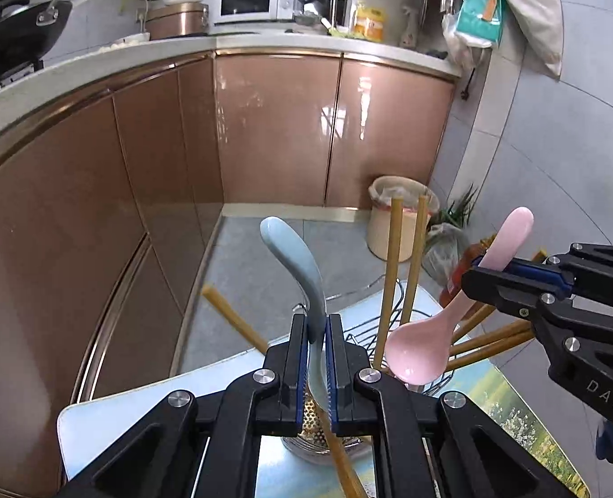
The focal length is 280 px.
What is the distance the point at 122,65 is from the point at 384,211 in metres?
0.898

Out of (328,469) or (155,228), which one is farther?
(155,228)

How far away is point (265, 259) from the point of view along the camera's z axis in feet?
3.550

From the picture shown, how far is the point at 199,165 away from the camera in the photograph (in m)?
0.822

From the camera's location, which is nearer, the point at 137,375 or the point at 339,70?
the point at 137,375

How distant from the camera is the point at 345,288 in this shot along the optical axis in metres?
1.002

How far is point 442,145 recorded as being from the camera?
97.0 cm

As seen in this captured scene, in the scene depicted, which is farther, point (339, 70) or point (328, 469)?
point (339, 70)

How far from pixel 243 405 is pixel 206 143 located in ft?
3.109

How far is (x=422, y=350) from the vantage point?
164 mm

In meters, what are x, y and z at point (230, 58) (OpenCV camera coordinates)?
(-0.270, -0.658, 0.765)

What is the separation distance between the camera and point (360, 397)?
7.2 cm

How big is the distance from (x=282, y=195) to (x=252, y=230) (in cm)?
20.3

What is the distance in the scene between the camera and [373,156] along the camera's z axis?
1.037 metres

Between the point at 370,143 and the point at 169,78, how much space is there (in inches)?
29.92

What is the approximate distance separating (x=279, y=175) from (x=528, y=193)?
937 millimetres

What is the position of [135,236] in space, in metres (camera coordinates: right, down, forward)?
(-0.343, -0.025, 0.477)

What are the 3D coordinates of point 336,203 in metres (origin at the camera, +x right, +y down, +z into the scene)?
(0.129, -0.201, 1.198)

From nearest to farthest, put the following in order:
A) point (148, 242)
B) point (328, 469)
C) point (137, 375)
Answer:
point (328, 469)
point (137, 375)
point (148, 242)

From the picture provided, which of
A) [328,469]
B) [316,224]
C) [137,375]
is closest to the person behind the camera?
[328,469]

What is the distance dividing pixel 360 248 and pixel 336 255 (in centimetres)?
11.8

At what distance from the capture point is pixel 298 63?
788 millimetres

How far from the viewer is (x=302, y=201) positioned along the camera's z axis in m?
1.189
